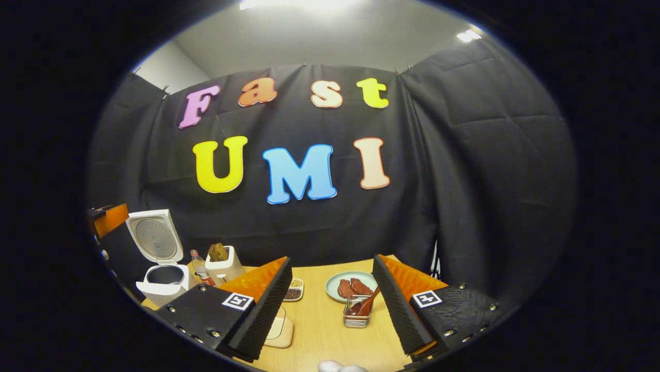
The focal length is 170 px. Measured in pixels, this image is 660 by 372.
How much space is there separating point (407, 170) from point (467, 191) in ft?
1.165

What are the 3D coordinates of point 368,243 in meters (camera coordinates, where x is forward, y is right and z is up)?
(0.808, 0.197, -0.314)

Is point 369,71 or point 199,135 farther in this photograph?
point 369,71

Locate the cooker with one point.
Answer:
(164,276)

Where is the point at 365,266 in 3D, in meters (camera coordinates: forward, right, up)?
(0.657, 0.157, -0.387)

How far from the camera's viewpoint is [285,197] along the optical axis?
29.44 inches

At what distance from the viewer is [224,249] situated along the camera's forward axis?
0.506m

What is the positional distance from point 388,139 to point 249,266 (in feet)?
3.450

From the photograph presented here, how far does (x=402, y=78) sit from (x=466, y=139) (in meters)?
0.736

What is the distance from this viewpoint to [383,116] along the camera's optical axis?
0.827m

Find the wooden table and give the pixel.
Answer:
(330,336)

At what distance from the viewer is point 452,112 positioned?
59.6cm

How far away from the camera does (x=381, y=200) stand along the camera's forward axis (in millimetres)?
815

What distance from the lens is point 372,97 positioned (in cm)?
82.0

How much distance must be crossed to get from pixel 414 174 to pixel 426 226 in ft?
1.087

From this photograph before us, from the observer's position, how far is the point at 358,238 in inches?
31.46

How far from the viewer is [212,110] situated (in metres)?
0.666

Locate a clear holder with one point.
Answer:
(356, 320)
